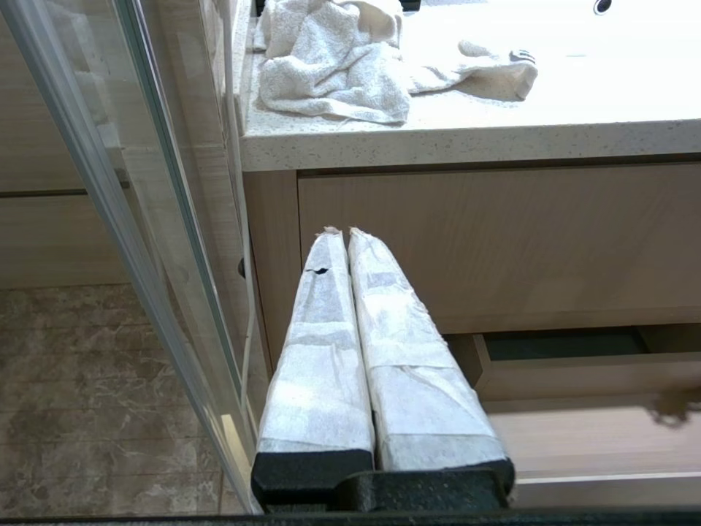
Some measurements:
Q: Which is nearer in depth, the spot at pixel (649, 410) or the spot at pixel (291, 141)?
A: The spot at pixel (291, 141), it seems.
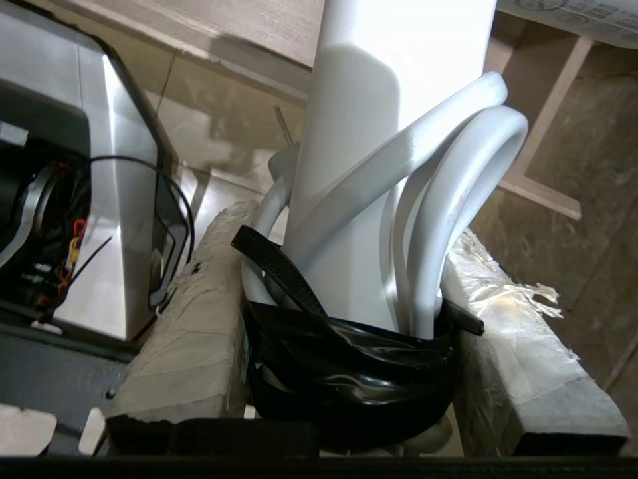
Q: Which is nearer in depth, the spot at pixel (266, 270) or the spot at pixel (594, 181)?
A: The spot at pixel (266, 270), it seems.
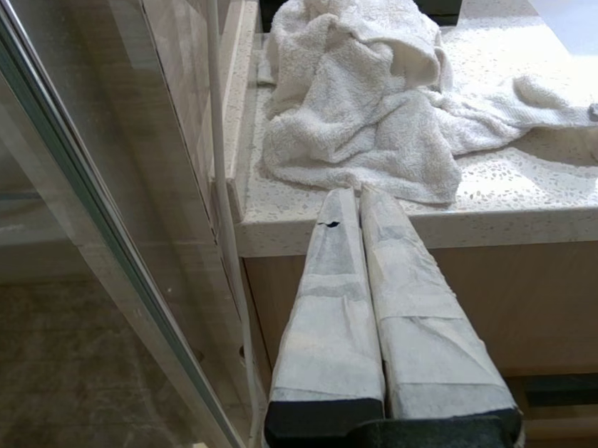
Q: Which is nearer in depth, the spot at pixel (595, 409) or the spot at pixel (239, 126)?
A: The spot at pixel (239, 126), it seems.
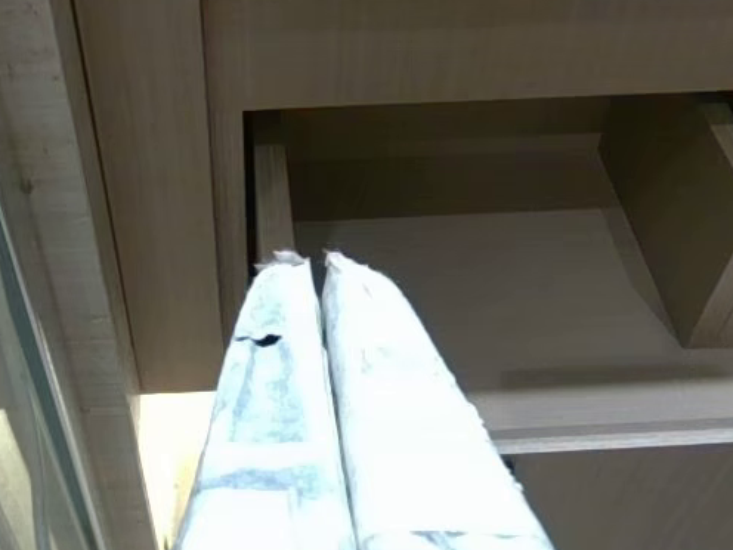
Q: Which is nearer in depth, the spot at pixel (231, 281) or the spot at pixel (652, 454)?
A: The spot at pixel (652, 454), it seems.
